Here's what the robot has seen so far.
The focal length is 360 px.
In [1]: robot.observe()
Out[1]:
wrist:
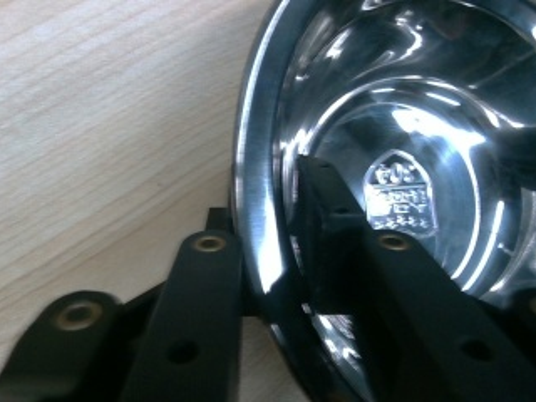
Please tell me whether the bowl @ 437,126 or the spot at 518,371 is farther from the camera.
the bowl @ 437,126
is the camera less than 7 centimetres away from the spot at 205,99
no
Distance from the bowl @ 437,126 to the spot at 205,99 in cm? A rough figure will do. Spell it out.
seven centimetres
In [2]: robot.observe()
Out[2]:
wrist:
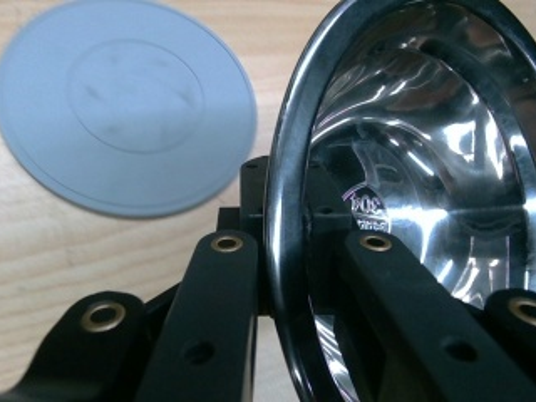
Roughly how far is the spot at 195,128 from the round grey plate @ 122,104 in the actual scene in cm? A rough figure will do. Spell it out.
five centimetres
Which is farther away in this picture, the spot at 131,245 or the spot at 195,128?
the spot at 195,128
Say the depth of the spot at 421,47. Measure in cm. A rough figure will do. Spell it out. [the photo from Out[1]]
eleven centimetres
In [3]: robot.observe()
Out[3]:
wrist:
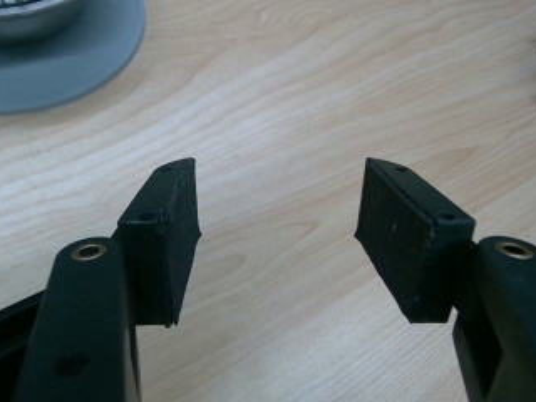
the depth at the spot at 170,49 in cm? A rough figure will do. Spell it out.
twenty-three centimetres
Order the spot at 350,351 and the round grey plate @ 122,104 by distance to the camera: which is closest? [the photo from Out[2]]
the spot at 350,351
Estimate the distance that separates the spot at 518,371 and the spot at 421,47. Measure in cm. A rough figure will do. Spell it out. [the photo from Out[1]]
nine centimetres
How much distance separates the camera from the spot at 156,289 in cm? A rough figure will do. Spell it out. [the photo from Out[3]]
eight centimetres
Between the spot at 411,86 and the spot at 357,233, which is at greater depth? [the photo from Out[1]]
the spot at 411,86
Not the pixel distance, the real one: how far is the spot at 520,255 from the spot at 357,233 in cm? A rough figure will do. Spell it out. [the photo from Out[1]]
seven centimetres
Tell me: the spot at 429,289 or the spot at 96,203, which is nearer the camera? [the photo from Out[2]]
the spot at 429,289
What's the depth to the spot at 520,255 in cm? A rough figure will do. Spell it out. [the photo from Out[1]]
twelve centimetres
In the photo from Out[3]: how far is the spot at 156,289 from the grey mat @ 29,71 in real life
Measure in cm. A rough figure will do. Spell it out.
eighteen centimetres
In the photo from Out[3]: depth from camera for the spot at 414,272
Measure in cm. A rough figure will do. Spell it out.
eight centimetres
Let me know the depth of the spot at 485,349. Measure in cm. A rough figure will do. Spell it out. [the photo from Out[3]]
seven centimetres
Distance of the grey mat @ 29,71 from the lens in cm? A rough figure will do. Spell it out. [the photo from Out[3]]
twenty centimetres
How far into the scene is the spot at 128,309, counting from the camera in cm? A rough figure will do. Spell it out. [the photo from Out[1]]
six centimetres
